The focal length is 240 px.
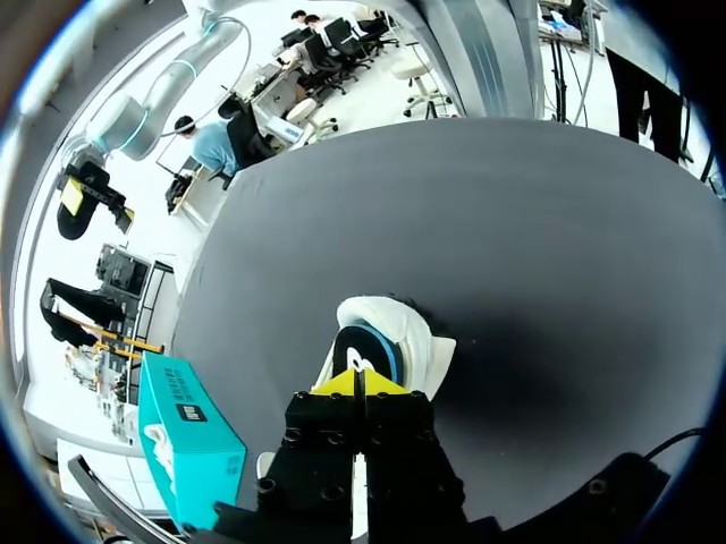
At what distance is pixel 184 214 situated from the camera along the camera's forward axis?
2076 millimetres

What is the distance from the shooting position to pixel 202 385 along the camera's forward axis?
1.424 feet

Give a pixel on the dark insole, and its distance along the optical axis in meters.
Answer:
(369, 345), 0.161 meters

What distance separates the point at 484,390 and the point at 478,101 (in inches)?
27.96

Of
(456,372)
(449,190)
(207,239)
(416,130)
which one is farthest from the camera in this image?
(207,239)

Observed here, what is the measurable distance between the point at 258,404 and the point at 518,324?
38.1cm

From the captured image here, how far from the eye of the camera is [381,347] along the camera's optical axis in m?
0.155

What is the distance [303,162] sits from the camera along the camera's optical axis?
0.515 m

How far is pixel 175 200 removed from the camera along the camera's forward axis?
1.745 metres

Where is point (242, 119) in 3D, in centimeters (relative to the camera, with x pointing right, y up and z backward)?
(-89.3, 119.0, -134.9)

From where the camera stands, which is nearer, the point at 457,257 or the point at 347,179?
the point at 457,257

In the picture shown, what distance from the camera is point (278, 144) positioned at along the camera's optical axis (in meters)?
2.641

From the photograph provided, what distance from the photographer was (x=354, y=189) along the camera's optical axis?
14.92 inches

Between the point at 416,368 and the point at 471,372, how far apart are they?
0.082 m

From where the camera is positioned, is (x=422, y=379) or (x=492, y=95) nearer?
(x=422, y=379)

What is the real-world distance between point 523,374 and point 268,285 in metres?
0.404

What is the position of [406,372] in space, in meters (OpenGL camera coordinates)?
(0.032, -0.066, -0.157)

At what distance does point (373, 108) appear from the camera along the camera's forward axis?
74.76 inches
